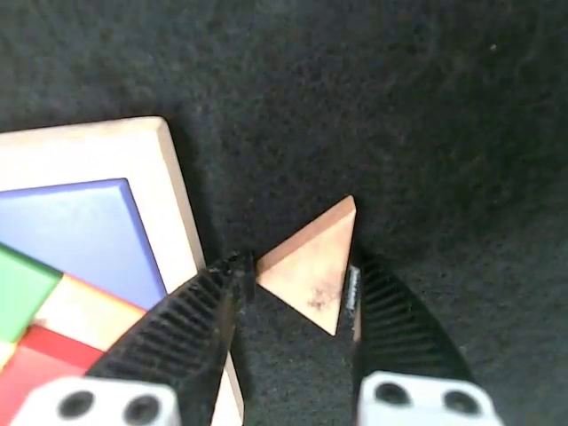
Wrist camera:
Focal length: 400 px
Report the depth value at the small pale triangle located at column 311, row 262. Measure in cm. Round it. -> 11 cm
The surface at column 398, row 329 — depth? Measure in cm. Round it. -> 9 cm
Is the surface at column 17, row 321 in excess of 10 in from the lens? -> no
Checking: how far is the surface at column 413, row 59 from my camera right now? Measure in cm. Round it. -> 8 cm
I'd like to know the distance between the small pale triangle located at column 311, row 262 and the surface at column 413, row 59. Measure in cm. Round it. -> 6 cm
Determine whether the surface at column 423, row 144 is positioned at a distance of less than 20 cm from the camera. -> yes
